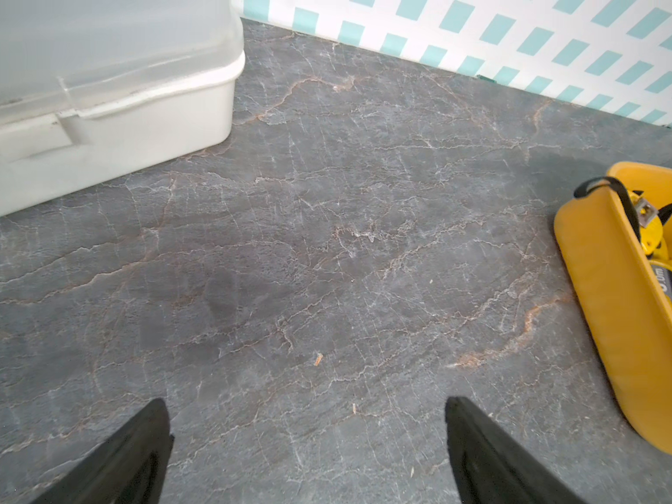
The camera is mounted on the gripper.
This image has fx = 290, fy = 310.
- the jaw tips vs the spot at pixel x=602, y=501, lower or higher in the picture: higher
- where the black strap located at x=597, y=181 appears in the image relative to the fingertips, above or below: above
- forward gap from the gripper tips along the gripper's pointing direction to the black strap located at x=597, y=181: 20.4 cm
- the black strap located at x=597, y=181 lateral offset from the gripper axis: 26.9 cm to the right
